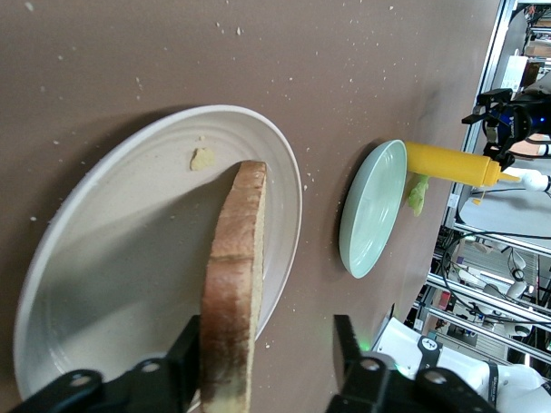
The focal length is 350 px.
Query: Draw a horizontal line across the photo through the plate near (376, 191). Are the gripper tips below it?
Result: yes
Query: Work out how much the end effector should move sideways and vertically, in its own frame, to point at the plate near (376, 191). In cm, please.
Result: right: 12.9 cm and up: 4.3 cm
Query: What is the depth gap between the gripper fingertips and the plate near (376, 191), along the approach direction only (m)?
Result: 0.350 m
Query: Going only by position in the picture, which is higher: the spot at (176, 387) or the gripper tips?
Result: the gripper tips
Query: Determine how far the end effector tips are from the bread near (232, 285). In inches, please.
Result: 1.8 in
